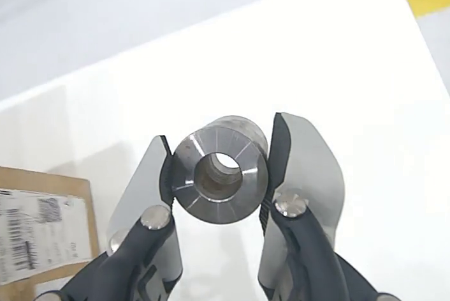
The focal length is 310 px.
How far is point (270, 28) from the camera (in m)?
0.372
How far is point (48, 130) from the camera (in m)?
0.426
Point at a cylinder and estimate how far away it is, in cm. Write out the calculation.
Location: (211, 177)
Edge pixels: (173, 169), (267, 169)
Apparent span = 267 - 173 = 94 px
Physical span: about 3.4 cm
Depth = focal length * physical span / apparent span = 310 * 3.4 / 94 = 11.2 cm
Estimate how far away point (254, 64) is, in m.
0.368
